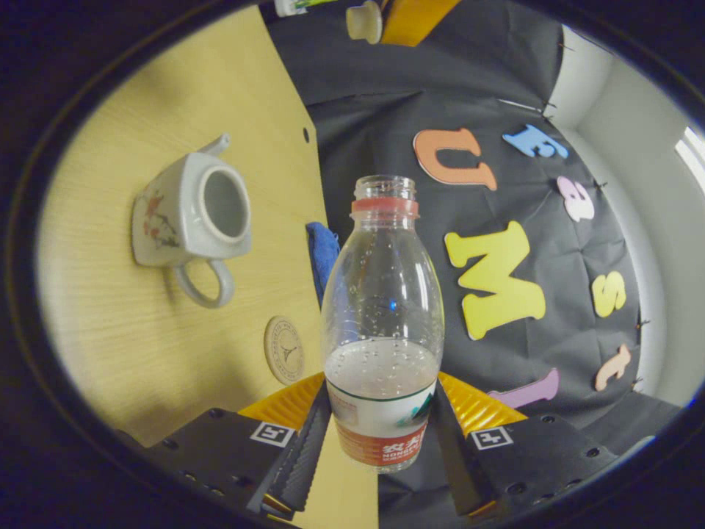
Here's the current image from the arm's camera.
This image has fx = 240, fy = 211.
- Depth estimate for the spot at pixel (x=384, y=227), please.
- 9.7 cm.
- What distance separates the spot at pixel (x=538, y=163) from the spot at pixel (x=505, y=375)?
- 100.2 cm.
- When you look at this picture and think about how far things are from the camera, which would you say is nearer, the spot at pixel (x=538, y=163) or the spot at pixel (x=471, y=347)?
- The spot at pixel (x=471, y=347).
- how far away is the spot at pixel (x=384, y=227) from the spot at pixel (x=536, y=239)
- 80.7 cm.
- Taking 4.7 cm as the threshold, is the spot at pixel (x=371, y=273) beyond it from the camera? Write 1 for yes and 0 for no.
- 1
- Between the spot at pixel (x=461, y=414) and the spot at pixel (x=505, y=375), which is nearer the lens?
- The spot at pixel (x=461, y=414).
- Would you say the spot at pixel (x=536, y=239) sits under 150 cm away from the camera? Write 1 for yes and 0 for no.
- 1
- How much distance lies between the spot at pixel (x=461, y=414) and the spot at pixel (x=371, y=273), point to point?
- 8.0 cm.
